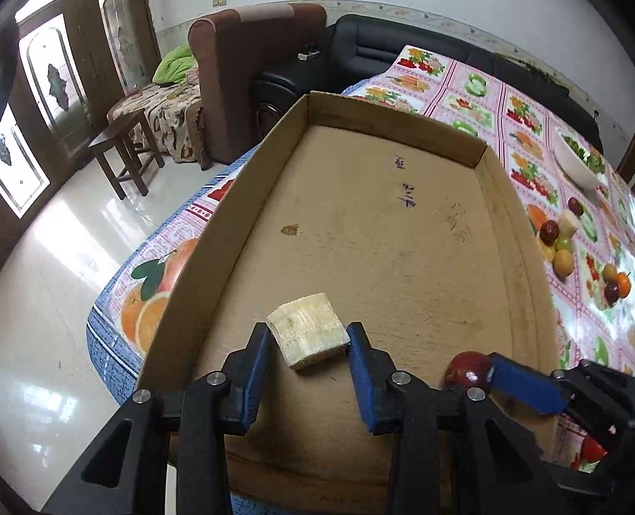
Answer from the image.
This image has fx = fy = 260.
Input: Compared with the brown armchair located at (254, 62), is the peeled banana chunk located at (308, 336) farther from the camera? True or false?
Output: False.
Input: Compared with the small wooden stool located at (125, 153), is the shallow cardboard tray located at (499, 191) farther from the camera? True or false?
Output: False.
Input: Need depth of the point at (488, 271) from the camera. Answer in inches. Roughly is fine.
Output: About 6 in.
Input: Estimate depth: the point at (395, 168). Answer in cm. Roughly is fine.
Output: About 22 cm.
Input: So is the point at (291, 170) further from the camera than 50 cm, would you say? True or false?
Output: False.
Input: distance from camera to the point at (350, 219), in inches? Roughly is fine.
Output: About 7 in.
